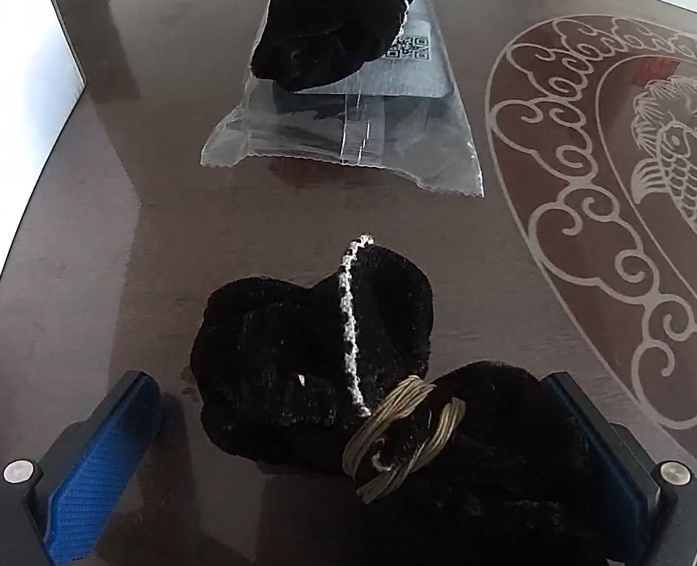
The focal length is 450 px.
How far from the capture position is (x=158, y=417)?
0.370ft

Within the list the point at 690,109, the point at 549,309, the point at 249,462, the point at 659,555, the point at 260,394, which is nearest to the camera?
the point at 659,555

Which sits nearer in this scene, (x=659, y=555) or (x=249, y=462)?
(x=659, y=555)

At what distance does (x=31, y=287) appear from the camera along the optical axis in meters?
0.136

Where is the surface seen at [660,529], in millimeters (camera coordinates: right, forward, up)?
(51, 53, -42)

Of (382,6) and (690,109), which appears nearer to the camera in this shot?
(382,6)

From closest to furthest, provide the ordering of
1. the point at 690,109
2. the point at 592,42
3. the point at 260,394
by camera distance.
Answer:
the point at 260,394, the point at 690,109, the point at 592,42

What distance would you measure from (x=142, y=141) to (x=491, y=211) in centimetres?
14.4

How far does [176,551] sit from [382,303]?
0.085 meters

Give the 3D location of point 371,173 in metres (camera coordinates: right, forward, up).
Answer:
(0.009, 0.160, 0.039)

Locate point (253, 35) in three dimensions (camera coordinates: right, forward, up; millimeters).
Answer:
(-51, 213, 133)

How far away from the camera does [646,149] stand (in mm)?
171

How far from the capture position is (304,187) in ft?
0.514

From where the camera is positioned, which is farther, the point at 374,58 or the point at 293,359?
the point at 374,58

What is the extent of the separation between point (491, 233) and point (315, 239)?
0.194 feet

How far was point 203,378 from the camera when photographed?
0.096 meters

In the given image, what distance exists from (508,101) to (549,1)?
0.472 ft

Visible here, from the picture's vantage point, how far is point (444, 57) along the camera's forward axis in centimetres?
18.0

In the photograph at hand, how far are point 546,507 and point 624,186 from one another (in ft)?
0.467

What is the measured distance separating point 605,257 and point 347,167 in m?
0.100

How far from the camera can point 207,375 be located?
0.095m

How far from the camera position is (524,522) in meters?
0.070

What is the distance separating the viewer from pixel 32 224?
0.150 metres
